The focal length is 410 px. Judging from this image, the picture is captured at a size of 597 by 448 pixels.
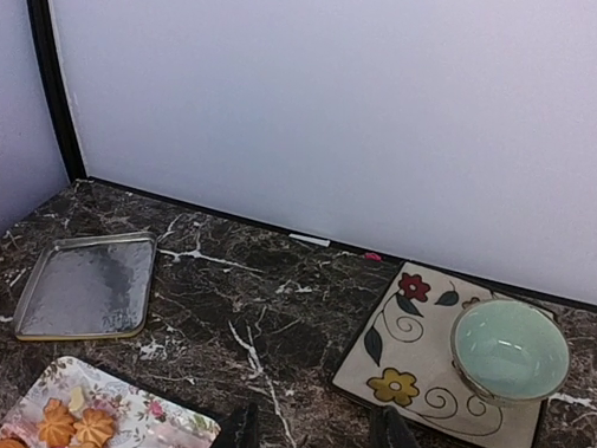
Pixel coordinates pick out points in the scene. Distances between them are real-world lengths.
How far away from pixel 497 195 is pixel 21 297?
622 millimetres

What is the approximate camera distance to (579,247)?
1.412 ft

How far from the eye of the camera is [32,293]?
45.6 cm

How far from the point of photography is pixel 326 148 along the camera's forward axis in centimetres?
51.0

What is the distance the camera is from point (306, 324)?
17.41 inches

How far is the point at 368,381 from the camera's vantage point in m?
0.367

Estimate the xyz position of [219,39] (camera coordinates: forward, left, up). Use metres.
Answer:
(0.481, 0.104, 0.238)

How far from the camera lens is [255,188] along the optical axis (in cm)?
59.4

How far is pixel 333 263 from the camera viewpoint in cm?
52.4

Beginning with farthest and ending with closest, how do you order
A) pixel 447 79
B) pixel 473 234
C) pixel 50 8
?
pixel 50 8, pixel 473 234, pixel 447 79

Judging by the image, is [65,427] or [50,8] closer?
[65,427]

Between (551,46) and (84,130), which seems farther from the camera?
(84,130)

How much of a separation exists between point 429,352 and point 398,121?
0.261 meters

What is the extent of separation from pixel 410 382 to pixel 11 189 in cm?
72.0

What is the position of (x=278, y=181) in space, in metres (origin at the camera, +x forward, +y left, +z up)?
(0.570, 0.028, 0.060)

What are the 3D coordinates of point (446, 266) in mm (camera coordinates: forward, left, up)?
(532, -204, -59)

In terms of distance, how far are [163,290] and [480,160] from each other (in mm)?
412

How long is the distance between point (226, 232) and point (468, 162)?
0.341 m

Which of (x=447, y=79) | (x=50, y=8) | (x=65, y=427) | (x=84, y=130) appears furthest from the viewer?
(x=84, y=130)

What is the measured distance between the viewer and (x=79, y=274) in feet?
1.615

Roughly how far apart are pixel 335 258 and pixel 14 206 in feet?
1.946

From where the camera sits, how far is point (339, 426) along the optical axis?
0.341 m

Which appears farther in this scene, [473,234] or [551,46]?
[473,234]
